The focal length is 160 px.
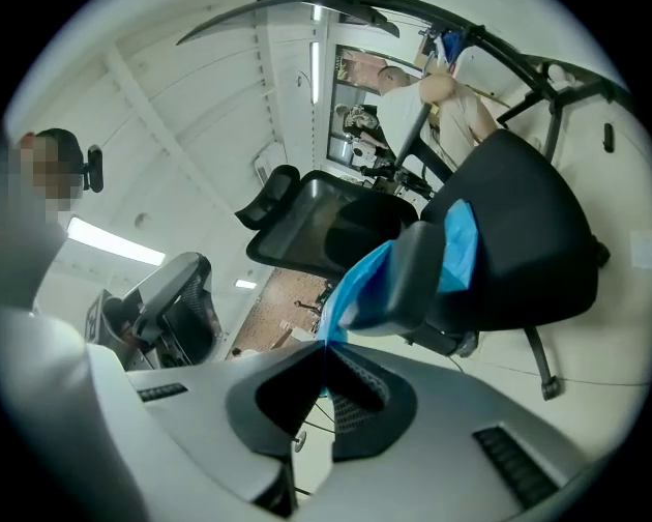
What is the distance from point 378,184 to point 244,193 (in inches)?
117.18

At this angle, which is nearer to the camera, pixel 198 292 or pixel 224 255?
pixel 198 292

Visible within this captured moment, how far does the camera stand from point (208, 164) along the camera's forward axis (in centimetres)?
167.6

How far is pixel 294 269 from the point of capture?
50.1 centimetres

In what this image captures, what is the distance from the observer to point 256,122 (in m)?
1.940

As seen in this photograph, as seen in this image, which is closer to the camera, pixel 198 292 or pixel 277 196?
pixel 198 292

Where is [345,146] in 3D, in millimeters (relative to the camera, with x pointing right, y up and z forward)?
(566, 3374, 3987)

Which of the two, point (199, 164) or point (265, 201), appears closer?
point (265, 201)

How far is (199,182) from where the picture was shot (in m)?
1.617

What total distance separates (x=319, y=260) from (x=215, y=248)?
9.992 ft

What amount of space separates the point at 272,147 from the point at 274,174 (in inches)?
101.45

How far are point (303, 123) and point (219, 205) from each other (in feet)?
9.220

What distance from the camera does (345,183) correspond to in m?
0.625

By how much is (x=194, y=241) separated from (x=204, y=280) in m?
2.822

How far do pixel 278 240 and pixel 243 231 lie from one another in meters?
3.022

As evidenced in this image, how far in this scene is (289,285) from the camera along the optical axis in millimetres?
4836

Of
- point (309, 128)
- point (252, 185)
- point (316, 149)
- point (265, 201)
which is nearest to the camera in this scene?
point (265, 201)

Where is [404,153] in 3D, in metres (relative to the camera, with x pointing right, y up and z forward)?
(0.252, 0.346, 0.416)

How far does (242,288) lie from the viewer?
14.364ft

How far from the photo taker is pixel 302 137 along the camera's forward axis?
3.326 m

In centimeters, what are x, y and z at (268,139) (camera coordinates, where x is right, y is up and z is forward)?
(-109.0, 231.6, 243.0)

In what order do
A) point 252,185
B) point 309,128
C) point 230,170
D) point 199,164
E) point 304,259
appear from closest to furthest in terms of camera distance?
point 304,259, point 199,164, point 230,170, point 252,185, point 309,128

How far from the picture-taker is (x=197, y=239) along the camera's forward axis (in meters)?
2.141
